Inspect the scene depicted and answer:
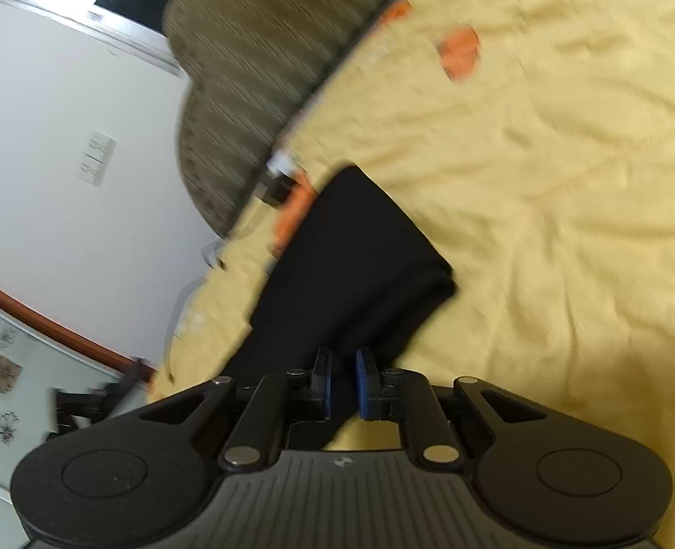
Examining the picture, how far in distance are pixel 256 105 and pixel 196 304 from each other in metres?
0.611

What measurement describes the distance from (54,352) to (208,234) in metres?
0.913

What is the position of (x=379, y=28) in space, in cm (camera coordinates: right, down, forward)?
(8.0, -48.0, 53.0)

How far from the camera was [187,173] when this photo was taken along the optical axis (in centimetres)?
97.0

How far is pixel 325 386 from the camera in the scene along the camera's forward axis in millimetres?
95

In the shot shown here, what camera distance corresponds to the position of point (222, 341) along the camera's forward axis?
1.429 ft

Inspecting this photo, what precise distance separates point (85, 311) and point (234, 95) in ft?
3.455

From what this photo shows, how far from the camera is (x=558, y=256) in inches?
4.54

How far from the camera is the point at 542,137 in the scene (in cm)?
14.1

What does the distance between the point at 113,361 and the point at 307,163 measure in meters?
1.327

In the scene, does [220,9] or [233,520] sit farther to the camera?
[220,9]

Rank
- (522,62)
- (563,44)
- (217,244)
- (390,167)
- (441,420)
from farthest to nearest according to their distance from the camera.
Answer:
1. (217,244)
2. (390,167)
3. (522,62)
4. (563,44)
5. (441,420)

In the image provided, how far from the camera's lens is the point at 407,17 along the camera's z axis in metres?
0.412

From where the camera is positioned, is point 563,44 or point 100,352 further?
point 100,352

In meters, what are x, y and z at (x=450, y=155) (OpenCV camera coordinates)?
(0.073, -0.076, 0.200)

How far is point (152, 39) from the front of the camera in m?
0.782

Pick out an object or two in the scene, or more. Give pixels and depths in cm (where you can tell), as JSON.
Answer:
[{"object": "headboard", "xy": [255, 63], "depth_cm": 84.7}, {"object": "small dark box", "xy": [278, 186], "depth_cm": 48.7}, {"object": "pants", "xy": [346, 263]}]

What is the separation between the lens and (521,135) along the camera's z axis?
0.153 metres
